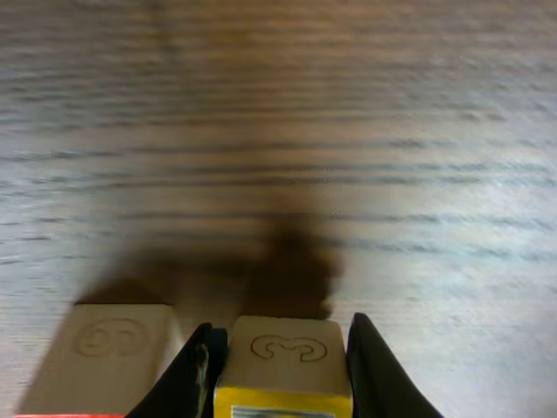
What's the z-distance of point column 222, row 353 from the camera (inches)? 3.4 inches
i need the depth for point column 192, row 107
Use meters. 0.071 meters
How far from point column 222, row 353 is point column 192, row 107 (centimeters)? 5.5 centimeters
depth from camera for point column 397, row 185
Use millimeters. 82 millimeters
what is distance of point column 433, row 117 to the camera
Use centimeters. 7.3 centimeters
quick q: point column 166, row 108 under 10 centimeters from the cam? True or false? true
